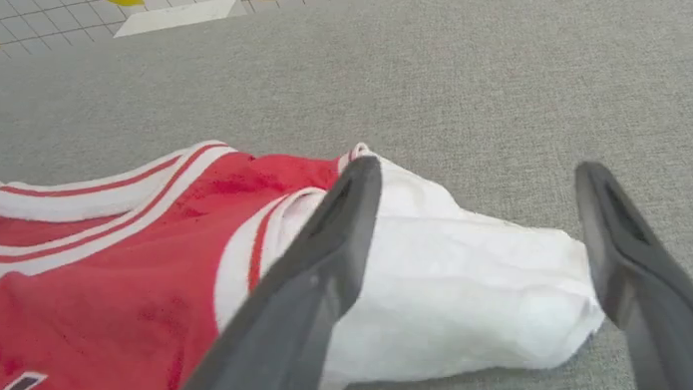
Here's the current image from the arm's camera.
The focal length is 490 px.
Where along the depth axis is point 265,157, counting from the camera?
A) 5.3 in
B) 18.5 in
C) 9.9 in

C

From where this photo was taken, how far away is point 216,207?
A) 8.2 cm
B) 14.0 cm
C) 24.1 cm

C

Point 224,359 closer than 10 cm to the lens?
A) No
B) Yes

B

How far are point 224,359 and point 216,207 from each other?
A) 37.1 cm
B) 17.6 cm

B

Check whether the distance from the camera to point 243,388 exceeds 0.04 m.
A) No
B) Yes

B

